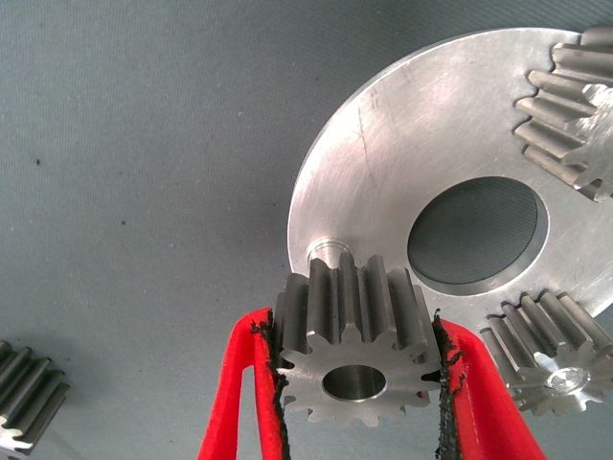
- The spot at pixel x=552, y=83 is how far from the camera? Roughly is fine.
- 10 centimetres.
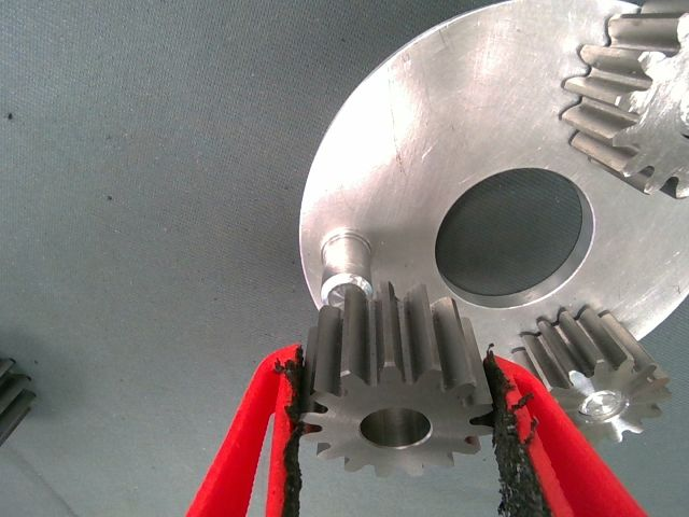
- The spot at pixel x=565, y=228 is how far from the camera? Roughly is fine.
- 14 centimetres.
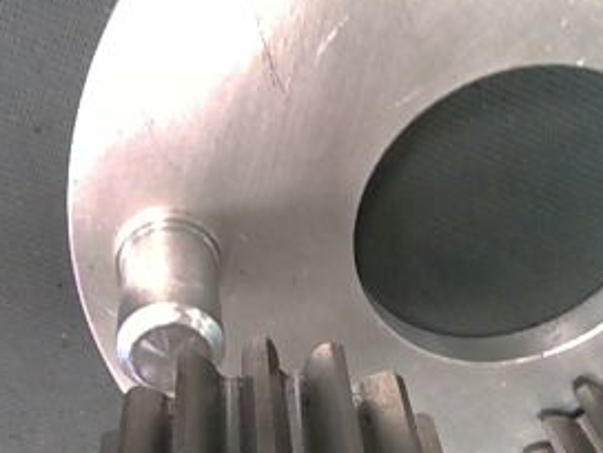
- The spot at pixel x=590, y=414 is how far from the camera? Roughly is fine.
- 15 centimetres.
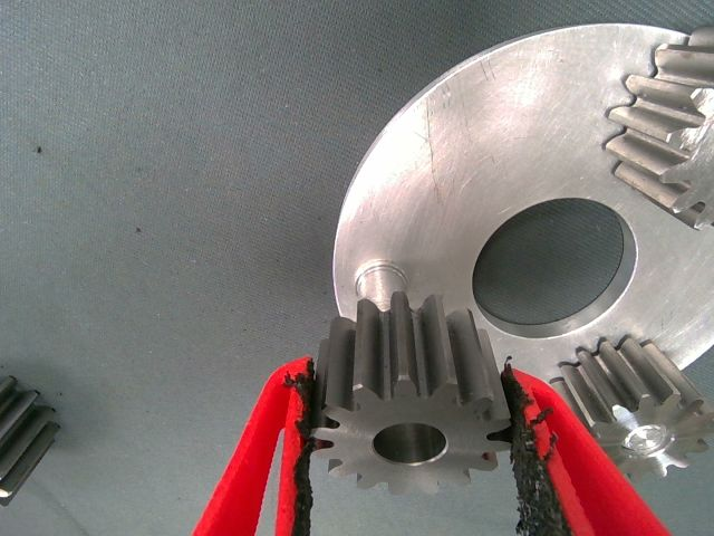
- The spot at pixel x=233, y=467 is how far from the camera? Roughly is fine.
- 7 centimetres.
